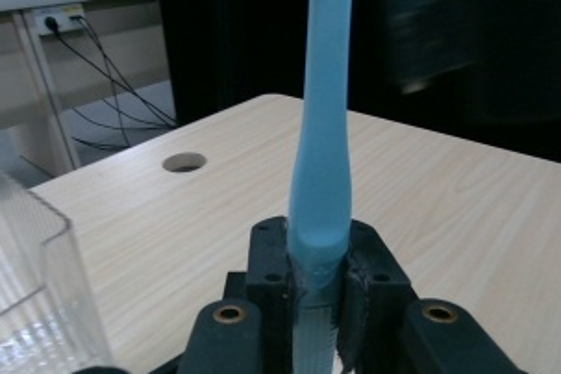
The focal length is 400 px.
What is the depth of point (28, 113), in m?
1.46
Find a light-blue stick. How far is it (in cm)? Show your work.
Location: (319, 200)
Edge pixels: (288, 220), (349, 223)
Apparent span = sqrt((349 - 288)**2 + (223 - 220)**2) = 61 px
Actual span ~ 1.3 cm
Distance = focal length * actual span / apparent span = 400 * 1.3 / 61 = 8.5 cm
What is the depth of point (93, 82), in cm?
155.9
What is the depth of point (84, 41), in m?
1.46
